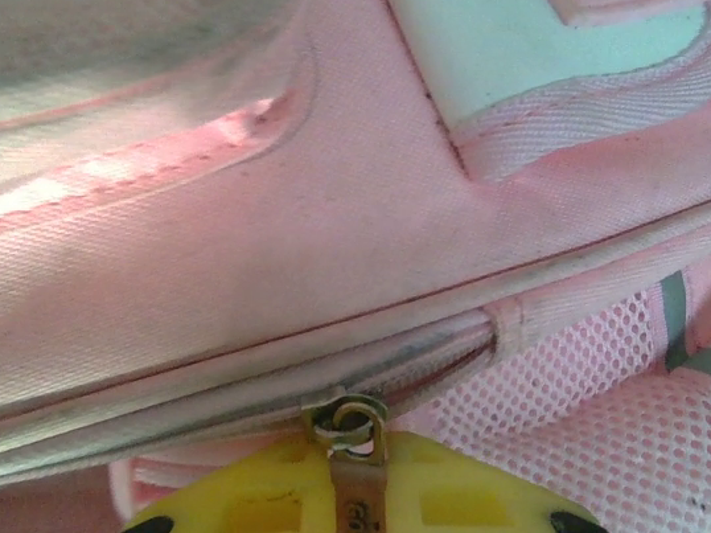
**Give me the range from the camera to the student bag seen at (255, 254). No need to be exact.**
Around 9 centimeters.

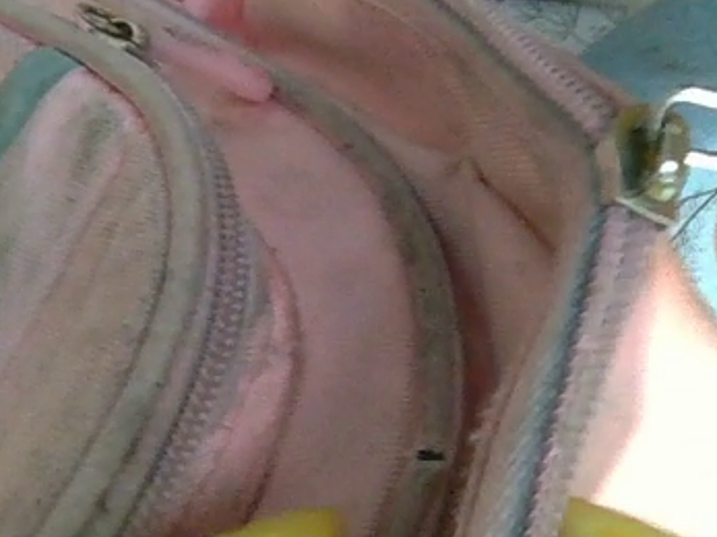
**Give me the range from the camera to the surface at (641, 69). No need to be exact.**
Around 25 centimeters.

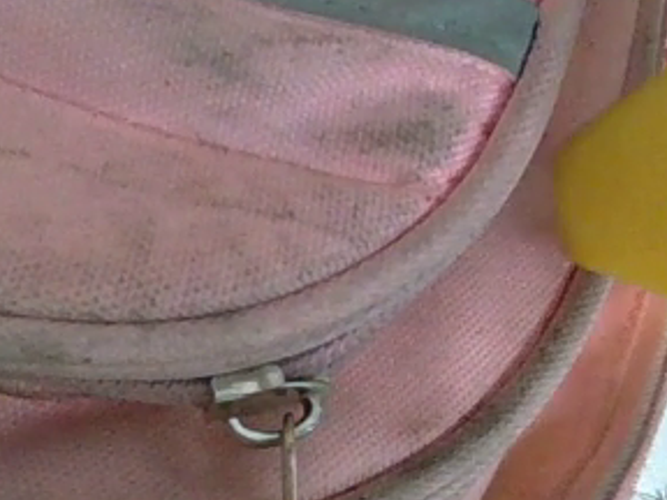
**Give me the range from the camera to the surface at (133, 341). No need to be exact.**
Around 8 centimeters.

